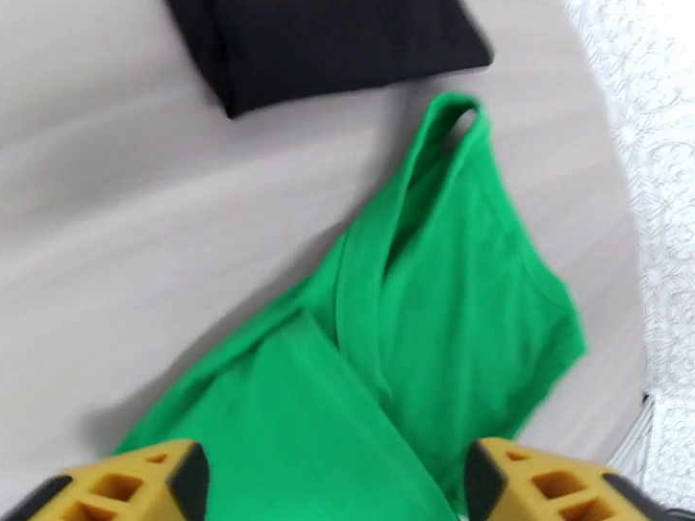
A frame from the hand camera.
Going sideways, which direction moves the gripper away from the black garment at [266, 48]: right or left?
right
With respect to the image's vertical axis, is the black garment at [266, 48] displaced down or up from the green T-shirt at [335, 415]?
up
